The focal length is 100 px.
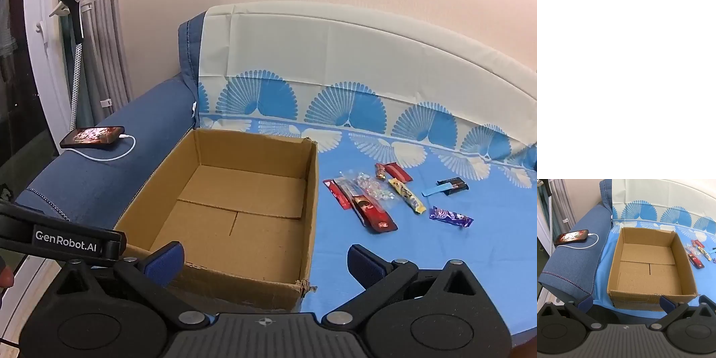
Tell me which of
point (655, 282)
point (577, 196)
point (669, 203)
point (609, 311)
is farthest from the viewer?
point (577, 196)

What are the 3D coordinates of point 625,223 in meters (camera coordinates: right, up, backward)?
(-0.007, 0.351, -0.738)

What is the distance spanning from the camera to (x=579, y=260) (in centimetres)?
35.0

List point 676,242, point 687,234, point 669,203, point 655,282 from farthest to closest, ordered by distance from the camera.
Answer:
point 687,234
point 669,203
point 676,242
point 655,282

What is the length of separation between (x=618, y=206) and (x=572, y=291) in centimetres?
64.5

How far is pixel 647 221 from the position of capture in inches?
28.51

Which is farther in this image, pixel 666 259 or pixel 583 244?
pixel 666 259

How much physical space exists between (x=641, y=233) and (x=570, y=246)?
1.137 feet

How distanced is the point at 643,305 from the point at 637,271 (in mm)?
169

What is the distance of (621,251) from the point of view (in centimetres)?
48.8

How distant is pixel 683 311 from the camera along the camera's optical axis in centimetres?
7.4

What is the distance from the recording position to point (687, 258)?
348 millimetres

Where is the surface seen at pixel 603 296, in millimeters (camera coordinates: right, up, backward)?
(-92, -110, -393)

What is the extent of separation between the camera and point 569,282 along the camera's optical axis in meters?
0.293

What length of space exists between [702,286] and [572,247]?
24.39 inches

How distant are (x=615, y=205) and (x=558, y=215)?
0.489 metres

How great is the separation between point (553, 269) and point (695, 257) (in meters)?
0.700

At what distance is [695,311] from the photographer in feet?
0.227

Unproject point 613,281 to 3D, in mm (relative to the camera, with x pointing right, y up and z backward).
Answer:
(-44, -40, -330)

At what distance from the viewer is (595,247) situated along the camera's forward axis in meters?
0.429

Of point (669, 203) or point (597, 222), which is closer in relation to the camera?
point (597, 222)

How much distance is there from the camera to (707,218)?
588mm

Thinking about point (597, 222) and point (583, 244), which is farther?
point (597, 222)
